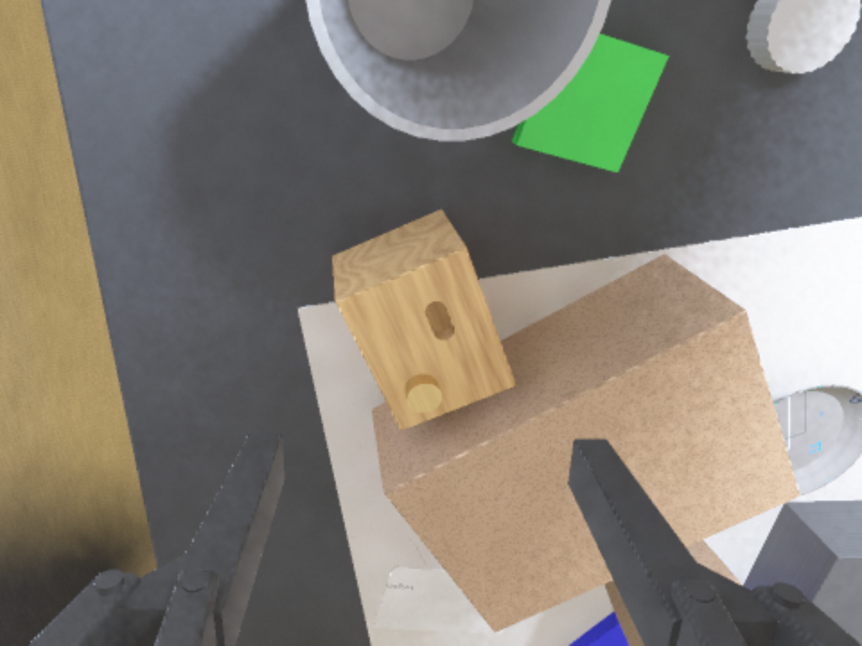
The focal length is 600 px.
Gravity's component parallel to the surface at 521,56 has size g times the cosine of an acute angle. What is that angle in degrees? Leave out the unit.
8
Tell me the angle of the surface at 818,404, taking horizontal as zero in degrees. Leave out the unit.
0
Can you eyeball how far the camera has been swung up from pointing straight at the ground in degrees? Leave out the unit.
29
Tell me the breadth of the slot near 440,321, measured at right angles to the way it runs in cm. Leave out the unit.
0.8
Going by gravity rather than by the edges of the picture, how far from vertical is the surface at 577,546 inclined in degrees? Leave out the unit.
90
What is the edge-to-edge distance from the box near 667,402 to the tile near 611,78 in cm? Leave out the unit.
5.0
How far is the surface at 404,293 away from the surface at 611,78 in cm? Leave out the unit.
11.6
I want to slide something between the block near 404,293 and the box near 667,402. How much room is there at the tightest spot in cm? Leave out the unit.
0.7
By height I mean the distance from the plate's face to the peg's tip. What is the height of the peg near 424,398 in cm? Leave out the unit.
0.7
